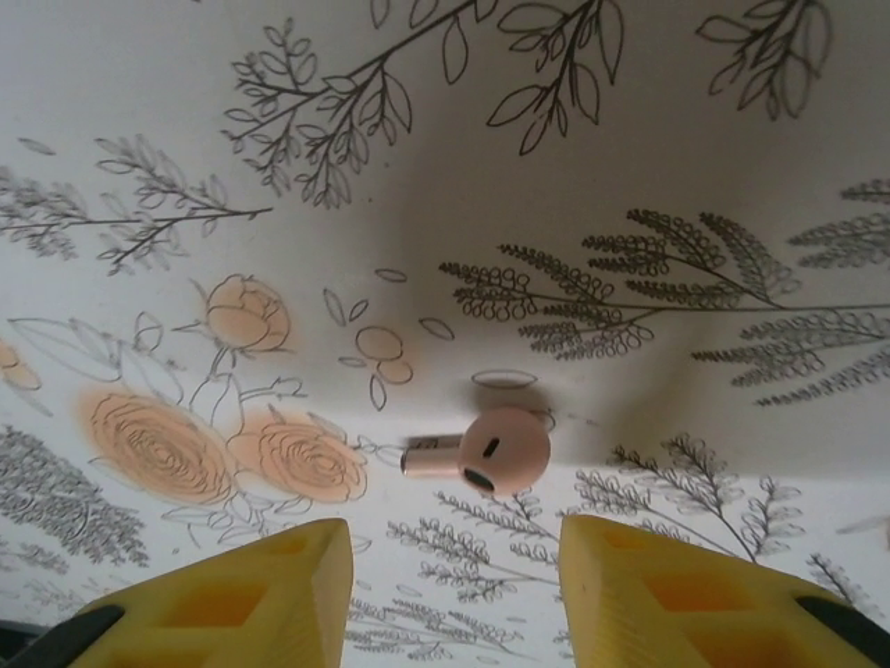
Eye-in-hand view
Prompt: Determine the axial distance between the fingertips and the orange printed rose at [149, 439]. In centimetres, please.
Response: Around 4.0 centimetres.

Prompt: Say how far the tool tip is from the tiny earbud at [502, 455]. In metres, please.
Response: Around 0.017 metres.

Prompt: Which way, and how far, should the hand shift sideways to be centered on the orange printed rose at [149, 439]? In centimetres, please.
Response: 7.5 centimetres left.

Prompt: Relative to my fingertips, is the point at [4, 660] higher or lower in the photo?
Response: Lower.

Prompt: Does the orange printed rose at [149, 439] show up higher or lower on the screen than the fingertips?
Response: Higher.

